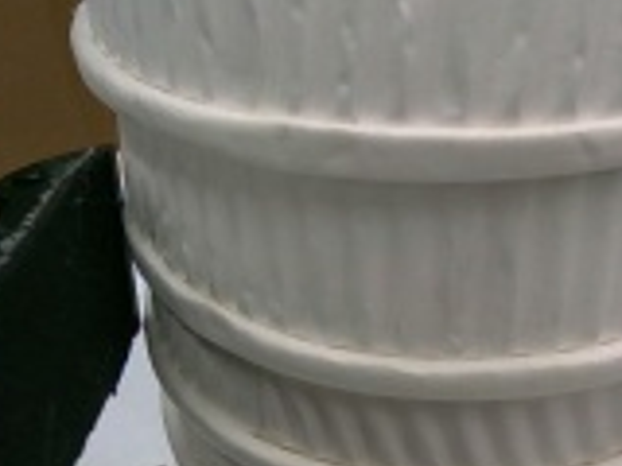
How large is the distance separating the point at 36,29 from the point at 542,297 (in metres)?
2.034

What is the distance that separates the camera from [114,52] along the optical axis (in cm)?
7.5

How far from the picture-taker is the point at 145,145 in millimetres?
77

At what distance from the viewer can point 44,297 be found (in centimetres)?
8.6

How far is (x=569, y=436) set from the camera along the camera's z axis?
0.073 metres

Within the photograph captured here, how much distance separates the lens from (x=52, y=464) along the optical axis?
0.286ft

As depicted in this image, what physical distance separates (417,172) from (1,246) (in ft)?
0.143

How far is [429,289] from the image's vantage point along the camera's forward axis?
2.59 inches

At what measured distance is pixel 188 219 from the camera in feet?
0.246

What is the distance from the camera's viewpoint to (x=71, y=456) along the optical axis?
0.300 feet

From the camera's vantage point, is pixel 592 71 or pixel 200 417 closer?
pixel 592 71

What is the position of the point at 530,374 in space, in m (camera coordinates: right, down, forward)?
(0.018, 0.012, 0.067)

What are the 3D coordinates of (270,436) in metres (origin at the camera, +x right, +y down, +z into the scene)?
(-0.004, 0.020, 0.081)

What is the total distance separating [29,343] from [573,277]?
5.1cm

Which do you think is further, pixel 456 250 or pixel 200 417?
pixel 200 417

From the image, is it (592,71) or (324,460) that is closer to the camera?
(592,71)

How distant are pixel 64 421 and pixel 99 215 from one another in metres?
0.023

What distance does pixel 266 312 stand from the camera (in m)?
0.074

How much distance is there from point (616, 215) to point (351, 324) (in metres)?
0.023

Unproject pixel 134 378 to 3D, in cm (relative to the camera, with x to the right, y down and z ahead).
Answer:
(-10.0, 8.4, 49.5)

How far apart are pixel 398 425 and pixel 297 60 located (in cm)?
3.3
